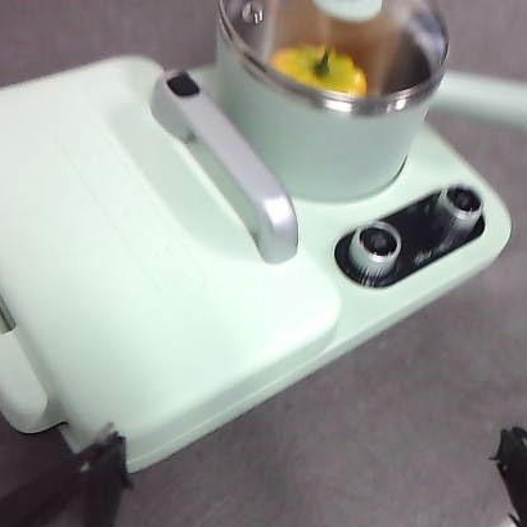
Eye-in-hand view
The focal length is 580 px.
Can you confirm the jaws are lined up with the lid @ (x=310, y=48) to within 4.2 centimeters?
A: No
B: Yes
A
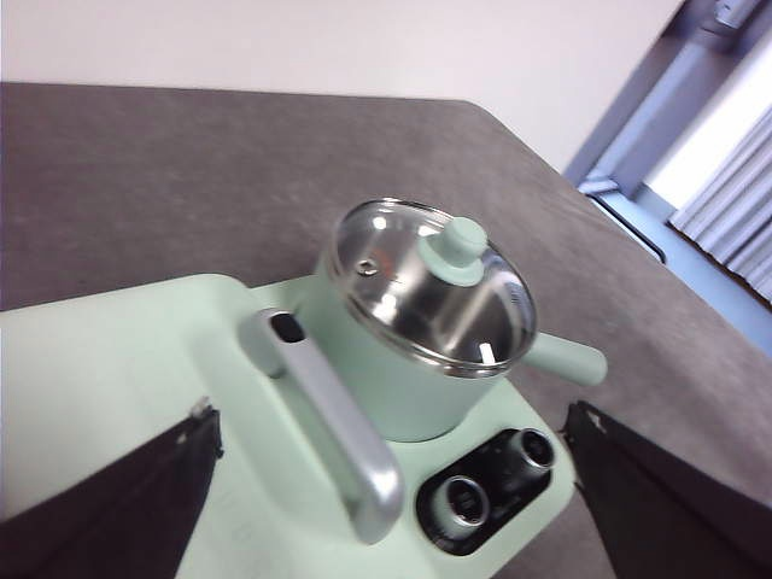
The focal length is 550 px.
Can you confirm the jaws are lined up with the lid @ (x=419, y=274) to within 2 centimeters?
A: Yes
B: No
B
